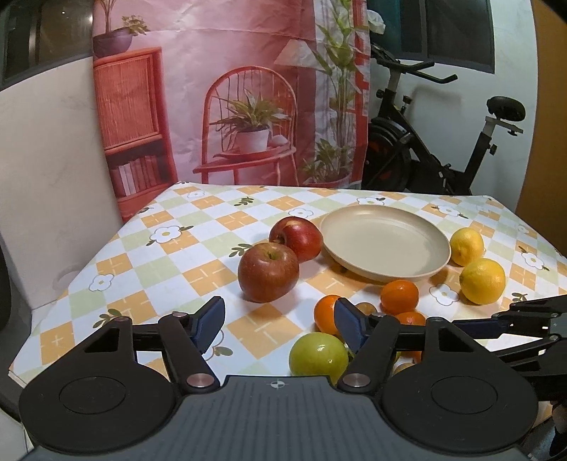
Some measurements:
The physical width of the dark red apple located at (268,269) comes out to 6.4 cm.
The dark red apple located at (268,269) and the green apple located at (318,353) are 10.3 cm apart.
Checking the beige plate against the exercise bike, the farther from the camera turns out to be the exercise bike.
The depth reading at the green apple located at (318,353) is 18.2 cm.
